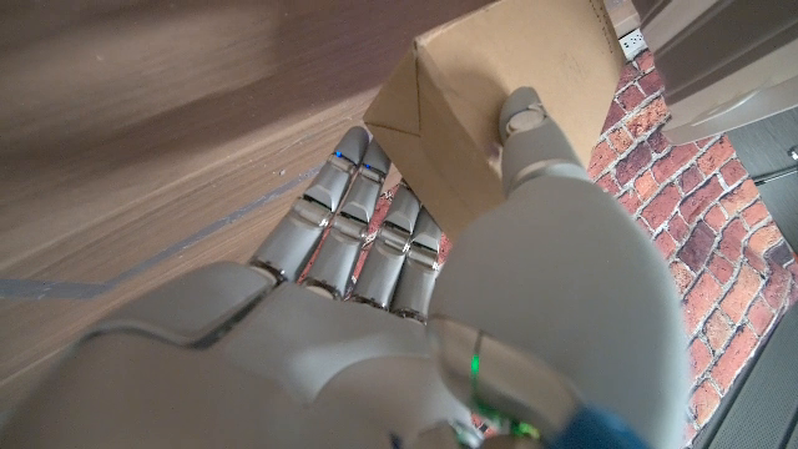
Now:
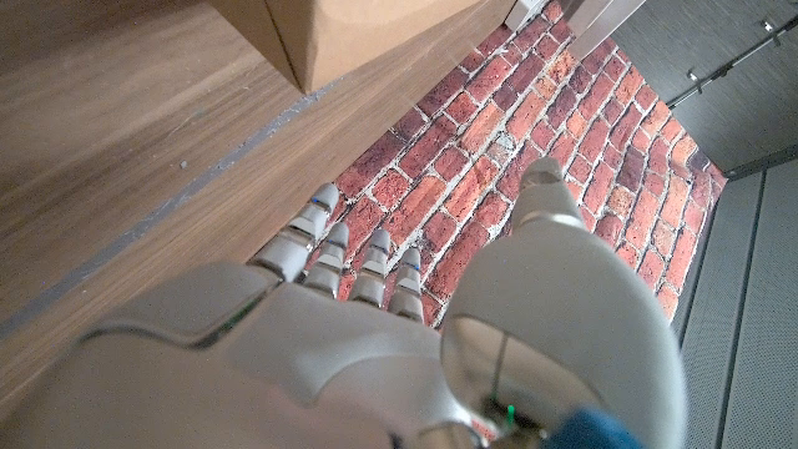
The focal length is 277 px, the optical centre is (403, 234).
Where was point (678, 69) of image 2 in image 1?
[778, 143]
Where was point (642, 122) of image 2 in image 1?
[722, 198]
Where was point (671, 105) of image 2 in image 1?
[760, 180]
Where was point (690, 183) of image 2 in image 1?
[764, 278]
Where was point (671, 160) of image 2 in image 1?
[747, 247]
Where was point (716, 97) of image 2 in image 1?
out of view
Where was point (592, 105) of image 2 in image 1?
[668, 168]
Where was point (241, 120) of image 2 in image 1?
[336, 141]
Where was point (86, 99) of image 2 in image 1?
[236, 125]
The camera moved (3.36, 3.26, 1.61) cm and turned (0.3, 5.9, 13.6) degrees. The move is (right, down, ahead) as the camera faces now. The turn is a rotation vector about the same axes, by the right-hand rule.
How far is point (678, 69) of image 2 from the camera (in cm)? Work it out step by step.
In image 1: (778, 143)
Lens distortion: small, but non-square pixels can throw off triangulation
Estimated depth ≈ 160.0 cm
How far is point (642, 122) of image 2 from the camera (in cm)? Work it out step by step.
In image 1: (722, 198)
Lens distortion: small, but non-square pixels can throw off triangulation
Estimated depth ≈ 90.5 cm
